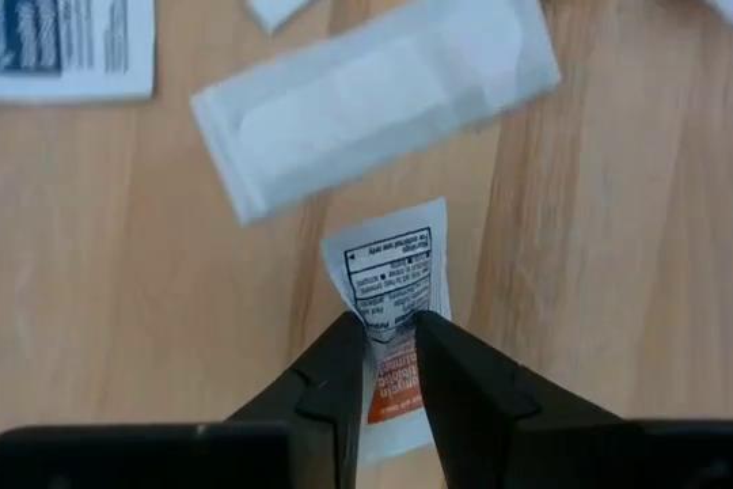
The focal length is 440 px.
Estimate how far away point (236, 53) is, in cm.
11.2
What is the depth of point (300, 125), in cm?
11.3
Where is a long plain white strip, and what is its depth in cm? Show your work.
Position in the image: (368, 101)
Endpoints: (353, 28), (405, 152)
Apparent size = √((405 - 353)² + (152 - 28)²) = 134 px
Physical size ≈ 3.4 cm
Depth = focal length × physical size / apparent size = 440 × 3.4 / 134 = 11.2 cm
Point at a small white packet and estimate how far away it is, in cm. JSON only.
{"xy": [388, 291], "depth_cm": 10.6}
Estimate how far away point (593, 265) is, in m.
0.115
